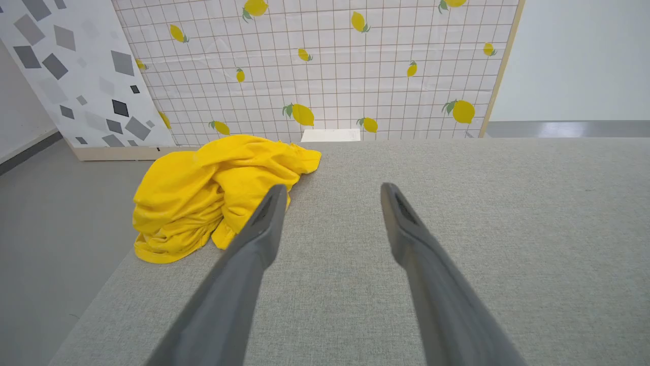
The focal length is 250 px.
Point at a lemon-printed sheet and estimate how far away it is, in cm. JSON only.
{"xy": [267, 69], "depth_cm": 85.9}
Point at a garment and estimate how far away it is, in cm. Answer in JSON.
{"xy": [204, 187], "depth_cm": 26.8}
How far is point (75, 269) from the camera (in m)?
0.707
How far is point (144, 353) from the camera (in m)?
0.197
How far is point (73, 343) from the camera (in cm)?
21.6
